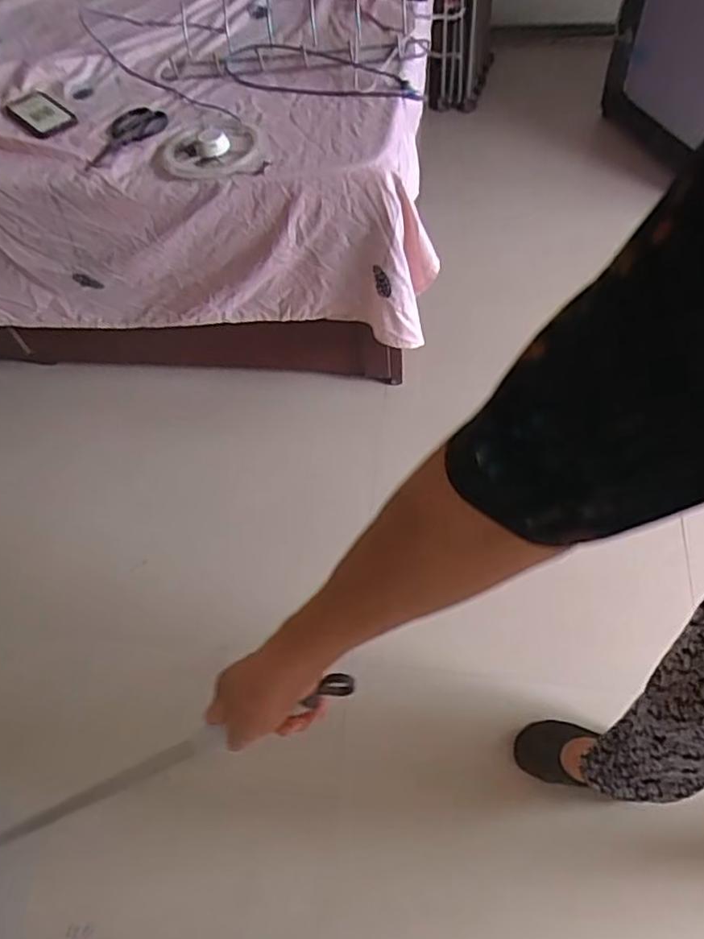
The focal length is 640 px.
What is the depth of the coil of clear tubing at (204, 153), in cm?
103.6
